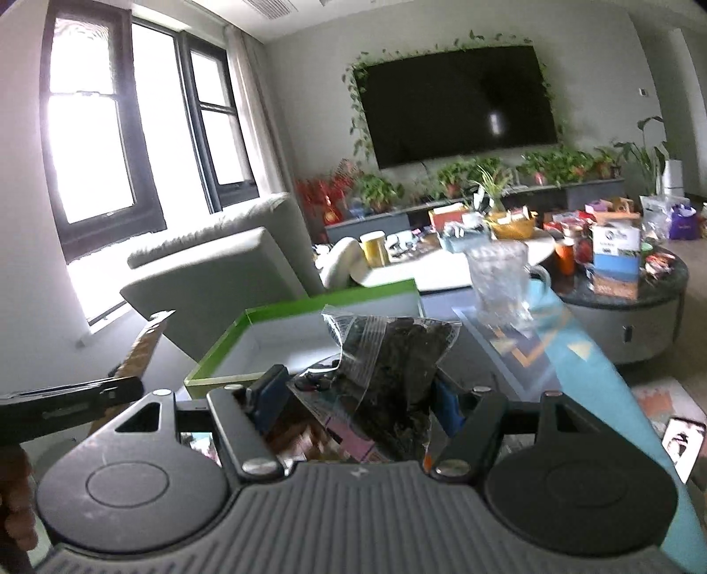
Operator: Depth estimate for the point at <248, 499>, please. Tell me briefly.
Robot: Approximately 4.5 cm.
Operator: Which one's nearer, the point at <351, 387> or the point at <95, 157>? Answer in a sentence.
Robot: The point at <351, 387> is in front.
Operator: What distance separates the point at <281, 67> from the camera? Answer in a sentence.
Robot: That's 231.3 cm.
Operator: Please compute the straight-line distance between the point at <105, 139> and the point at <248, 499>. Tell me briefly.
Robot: roughly 177.2 cm
